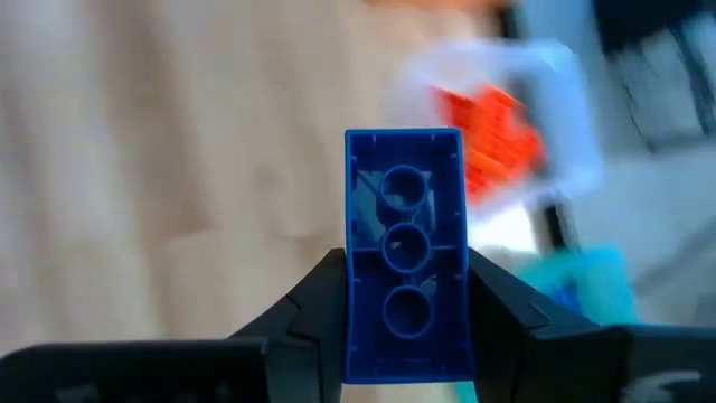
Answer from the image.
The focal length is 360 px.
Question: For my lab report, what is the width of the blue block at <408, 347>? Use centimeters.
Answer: 2.9

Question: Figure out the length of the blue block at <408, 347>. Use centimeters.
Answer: 6.1

